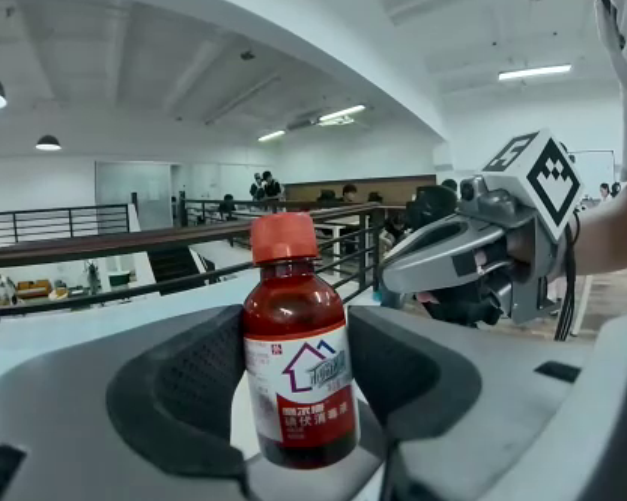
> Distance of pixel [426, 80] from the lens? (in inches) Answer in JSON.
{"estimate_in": 119.4}
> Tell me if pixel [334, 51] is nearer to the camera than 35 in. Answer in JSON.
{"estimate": false}
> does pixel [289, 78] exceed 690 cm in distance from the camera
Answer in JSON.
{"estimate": false}
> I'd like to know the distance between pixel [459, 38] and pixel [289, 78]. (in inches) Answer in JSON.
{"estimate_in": 126.0}
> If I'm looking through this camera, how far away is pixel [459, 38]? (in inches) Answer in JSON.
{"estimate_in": 88.9}
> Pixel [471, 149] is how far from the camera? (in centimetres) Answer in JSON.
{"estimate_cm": 395.2}
